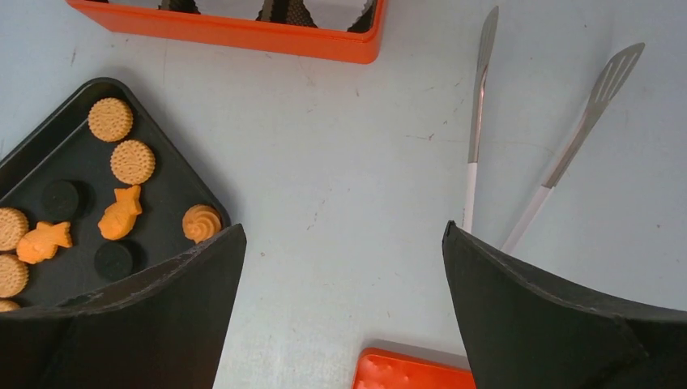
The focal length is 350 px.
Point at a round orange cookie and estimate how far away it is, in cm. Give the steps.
Position in the image: (132, 161)
Endpoints: (116, 146), (148, 178)
Span in pixels = sqrt((148 - 116)^2 + (178 - 146)^2) = 45 px
True span: about 5.0 cm
Distance from the camera = focal length * true span / span in pixels = 350 * 5.0 / 45 = 38.9 cm
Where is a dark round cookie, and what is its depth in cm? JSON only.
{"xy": [113, 259], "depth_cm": 37.5}
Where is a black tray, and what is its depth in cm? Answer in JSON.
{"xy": [61, 153], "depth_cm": 39.7}
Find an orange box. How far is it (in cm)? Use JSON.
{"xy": [215, 30], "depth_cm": 33.9}
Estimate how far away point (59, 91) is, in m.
0.399
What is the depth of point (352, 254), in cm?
35.9
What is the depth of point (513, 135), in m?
0.345
